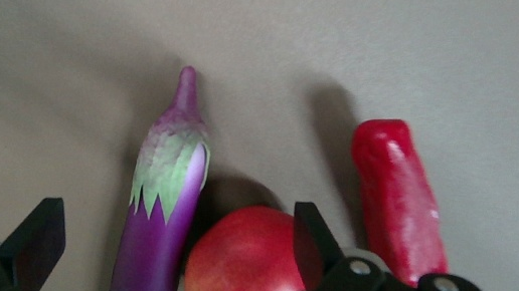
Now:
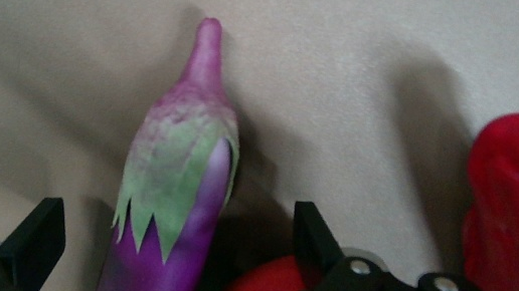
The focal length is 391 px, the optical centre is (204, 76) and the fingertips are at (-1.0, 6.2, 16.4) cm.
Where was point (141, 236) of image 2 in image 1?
[150, 208]
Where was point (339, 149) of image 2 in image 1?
[277, 144]
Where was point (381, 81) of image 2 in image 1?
[302, 100]
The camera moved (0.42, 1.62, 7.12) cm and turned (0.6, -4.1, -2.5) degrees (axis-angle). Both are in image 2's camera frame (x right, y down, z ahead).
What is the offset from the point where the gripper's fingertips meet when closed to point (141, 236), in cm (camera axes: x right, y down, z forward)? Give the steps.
Match in image 1: (150, 208)
Lens distortion: small
With the camera's turn undone = (150, 208) rotated by (-0.6, 4.1, 2.5) degrees = (172, 210)
Parallax in x = 172 - 141 = 31 px
Pixels from centre = 172 - 204 = -32 px
Depth = (focal length * move right - pixels from centre * move ahead) / parallax = (391 * 0.42 - (-32) * 7.12) / 31 = (164.22 - (-227.84)) / 31 = 392.06 / 31 = 12.6 cm
Right of the camera = (x - centre x) * depth / focal length = (141 - 204) * 12.6 / 391 = -2.0 cm
Down from the camera = (y - centre y) * depth / focal length = (236 - 76) * 12.6 / 391 = 5.2 cm
Offset = (right, down, depth) - fingertips = (-2.0, 5.2, 12.6) - (-1.0, 6.2, 16.4) = (-1.0, -1.0, -3.8) cm
Between the fingers? maybe
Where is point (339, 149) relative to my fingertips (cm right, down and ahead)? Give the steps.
Match in image 1: (277, 144)
Lens distortion: small
With the camera's turn undone = (277, 144) rotated by (-0.6, 4.1, 2.5) degrees = (303, 153)
Parallax in x = 303 - 339 = -36 px
Pixels from centre = 303 - 204 = 99 px
Depth = (focal length * move right - pixels from centre * move ahead) / parallax = (391 * 0.42 - 99 * 7.12) / (-36) = (164.22 - 704.88) / (-36) = -540.66 / (-36) = 15.0 cm
Right of the camera = (x - centre x) * depth / focal length = (339 - 204) * 15.0 / 391 = 5.2 cm
Down from the camera = (y - centre y) * depth / focal length = (149 - 76) * 15.0 / 391 = 2.8 cm
Offset = (right, down, depth) - fingertips = (5.2, 2.8, 15.0) - (-1.0, 6.2, 16.4) = (6.2, -3.4, -1.4) cm
Between the fingers? no
